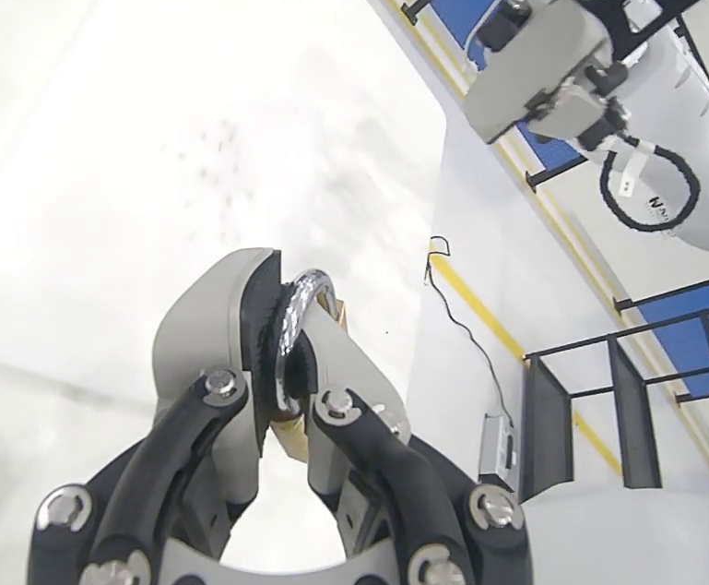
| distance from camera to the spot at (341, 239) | 38.7cm. |
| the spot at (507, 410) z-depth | 213.0cm. |
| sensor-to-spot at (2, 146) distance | 18.9cm. |
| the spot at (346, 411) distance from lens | 9.1cm. |
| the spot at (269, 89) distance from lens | 36.9cm. |
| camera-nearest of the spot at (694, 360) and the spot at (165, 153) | The spot at (165, 153). |
